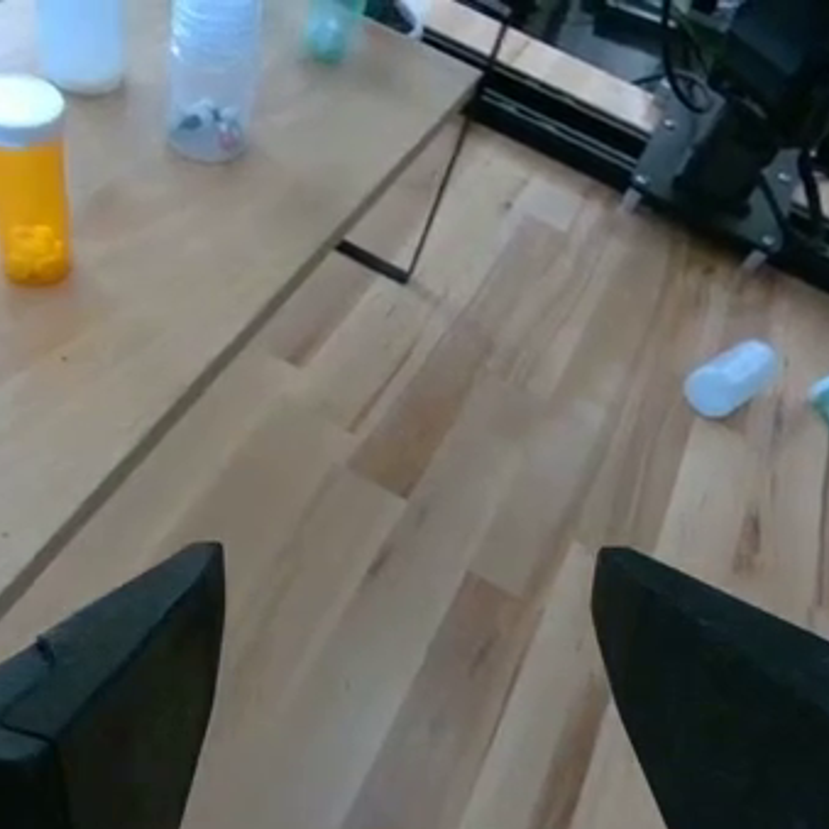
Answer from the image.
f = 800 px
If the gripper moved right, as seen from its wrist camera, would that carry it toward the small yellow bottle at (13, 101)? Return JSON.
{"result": "no"}

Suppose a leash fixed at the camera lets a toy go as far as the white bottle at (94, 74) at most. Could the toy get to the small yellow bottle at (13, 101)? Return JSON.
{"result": "yes"}

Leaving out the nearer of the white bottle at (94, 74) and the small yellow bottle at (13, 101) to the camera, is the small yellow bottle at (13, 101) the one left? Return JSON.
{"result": "no"}

